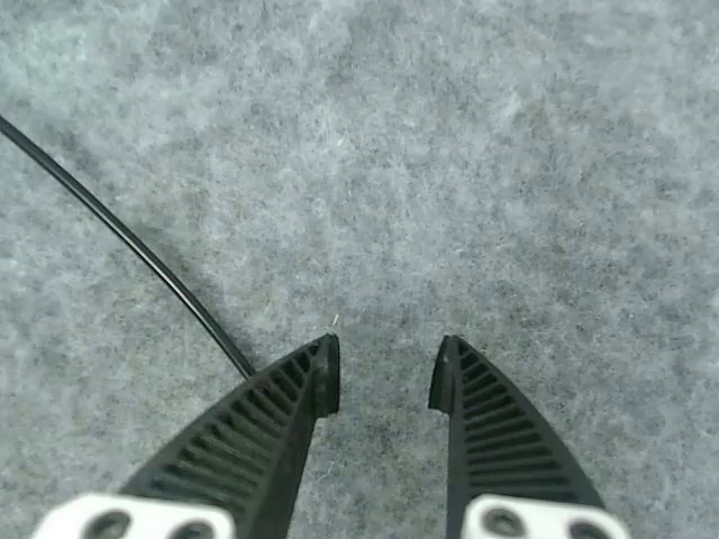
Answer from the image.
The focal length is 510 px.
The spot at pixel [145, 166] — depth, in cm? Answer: About 13.5 cm.
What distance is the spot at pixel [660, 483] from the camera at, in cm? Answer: About 14.2 cm.
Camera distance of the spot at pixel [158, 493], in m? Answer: About 0.076 m.
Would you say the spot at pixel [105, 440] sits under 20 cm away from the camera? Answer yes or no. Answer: Yes.
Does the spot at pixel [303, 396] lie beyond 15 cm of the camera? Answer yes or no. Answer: No.
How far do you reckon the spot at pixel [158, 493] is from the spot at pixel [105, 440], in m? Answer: About 0.064 m.
